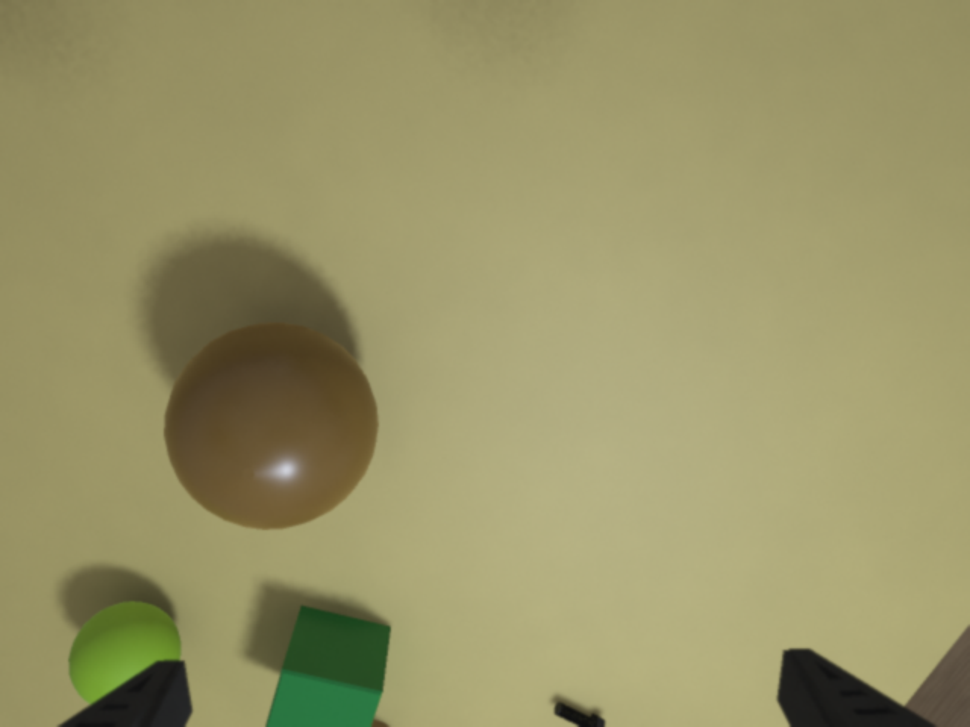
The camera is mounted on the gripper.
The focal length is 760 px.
Question: In the picture from the camera on the wrist, what's the up/down difference between the bolt and the gripper's direction line in cm?
Answer: 16.2 centimetres down relative to the gripper axis.

Question: Report the horizontal and vertical correction that brings the gripper in line with the ball at column 270, row 426. Measure in cm.
Answer: Adjust 6.0 centimetres left and 0.3 centimetres up.

Question: Relative to the hand, does the cube fall on the left or right?
Answer: Left!

Question: tool tip to the ball at column 120, row 647, distance please
Measure in cm.
Answer: That's about 21.2 centimetres.

Question: Gripper needs to face pixel column 281, row 335. What's the shift across and up/down in cm?
Answer: That's 6.1 centimetres left and 2.3 centimetres up.

